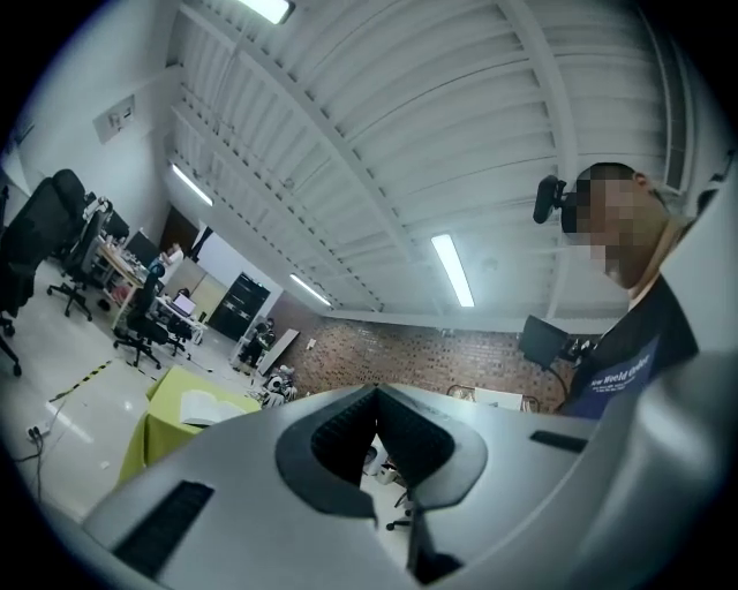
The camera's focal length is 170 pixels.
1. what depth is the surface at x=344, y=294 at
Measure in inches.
172.8in.
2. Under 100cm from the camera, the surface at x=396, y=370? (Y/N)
N.
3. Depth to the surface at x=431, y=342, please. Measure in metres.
2.872m.
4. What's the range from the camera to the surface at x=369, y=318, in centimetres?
411.7cm.
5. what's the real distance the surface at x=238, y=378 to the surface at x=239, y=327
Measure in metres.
6.201m.
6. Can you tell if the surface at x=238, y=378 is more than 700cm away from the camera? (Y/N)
N.
